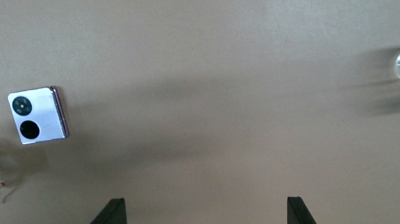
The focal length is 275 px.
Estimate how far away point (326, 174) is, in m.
0.451
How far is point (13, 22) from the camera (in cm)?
42.1
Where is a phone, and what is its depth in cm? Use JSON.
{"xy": [38, 115], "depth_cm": 43.3}
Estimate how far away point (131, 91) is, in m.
0.436
